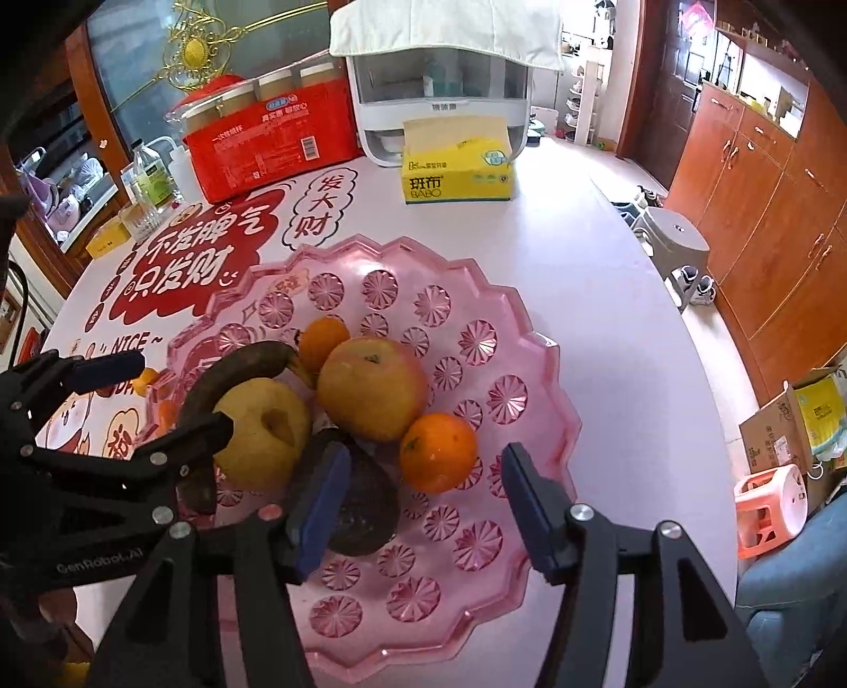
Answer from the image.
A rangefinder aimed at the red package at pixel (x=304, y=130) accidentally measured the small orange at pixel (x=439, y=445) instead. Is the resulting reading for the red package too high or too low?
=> too low
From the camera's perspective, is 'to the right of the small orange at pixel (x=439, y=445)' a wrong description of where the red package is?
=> yes
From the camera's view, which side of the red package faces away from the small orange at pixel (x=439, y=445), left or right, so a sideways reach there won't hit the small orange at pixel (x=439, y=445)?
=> left
